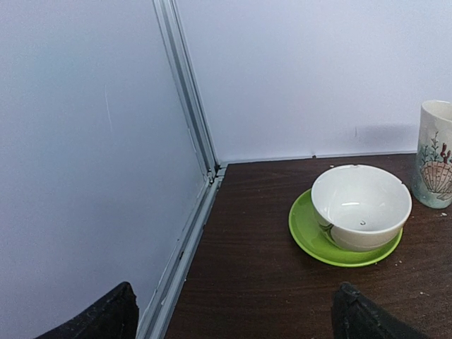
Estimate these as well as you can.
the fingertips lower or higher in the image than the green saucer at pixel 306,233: lower
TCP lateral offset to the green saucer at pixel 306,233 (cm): right: 9.0
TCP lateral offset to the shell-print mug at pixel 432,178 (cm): right: 27.2
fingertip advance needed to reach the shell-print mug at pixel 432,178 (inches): 6.4
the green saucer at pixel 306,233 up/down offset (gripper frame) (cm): down: 9.3
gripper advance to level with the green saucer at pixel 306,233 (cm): 16.3
